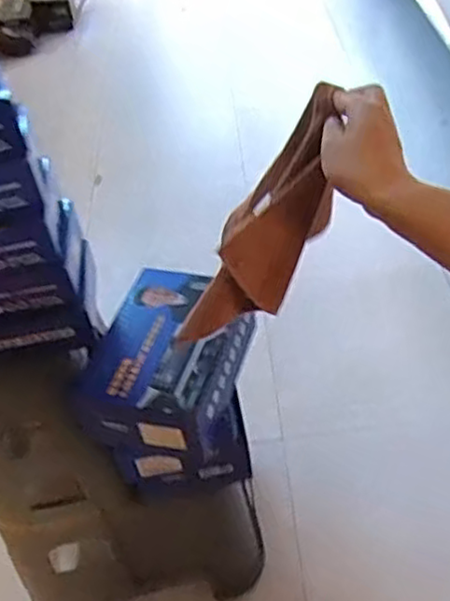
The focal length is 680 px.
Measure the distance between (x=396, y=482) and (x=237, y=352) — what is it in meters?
0.85

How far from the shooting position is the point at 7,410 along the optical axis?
43.71 inches

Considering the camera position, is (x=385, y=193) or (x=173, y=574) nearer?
(x=385, y=193)

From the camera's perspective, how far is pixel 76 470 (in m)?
1.19

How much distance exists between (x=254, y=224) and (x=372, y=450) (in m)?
1.20

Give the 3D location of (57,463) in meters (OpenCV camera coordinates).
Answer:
(-0.282, 0.275, 1.179)

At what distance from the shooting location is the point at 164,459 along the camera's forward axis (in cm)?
111.2

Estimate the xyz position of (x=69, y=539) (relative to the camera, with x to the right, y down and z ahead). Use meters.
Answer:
(-0.288, 0.446, 1.300)

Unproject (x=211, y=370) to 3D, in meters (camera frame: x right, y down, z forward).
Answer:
(-0.020, 0.112, 1.091)

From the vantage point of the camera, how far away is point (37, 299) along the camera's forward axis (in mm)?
1047

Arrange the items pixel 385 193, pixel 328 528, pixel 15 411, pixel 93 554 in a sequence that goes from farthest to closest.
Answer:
1. pixel 328 528
2. pixel 93 554
3. pixel 15 411
4. pixel 385 193

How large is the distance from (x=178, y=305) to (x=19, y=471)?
39.0 centimetres

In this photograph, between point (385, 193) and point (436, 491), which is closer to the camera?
point (385, 193)

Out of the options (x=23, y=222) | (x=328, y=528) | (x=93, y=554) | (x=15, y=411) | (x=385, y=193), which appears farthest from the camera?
(x=328, y=528)

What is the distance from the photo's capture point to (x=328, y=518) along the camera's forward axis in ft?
5.63

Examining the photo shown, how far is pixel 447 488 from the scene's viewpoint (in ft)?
5.70

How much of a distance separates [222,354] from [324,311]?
77.1 centimetres

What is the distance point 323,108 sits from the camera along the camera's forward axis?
659 millimetres

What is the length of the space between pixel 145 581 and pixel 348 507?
0.61 metres

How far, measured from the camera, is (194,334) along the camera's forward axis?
2.826 feet

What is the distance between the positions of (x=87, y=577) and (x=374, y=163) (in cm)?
109.5

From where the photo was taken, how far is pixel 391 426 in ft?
5.90
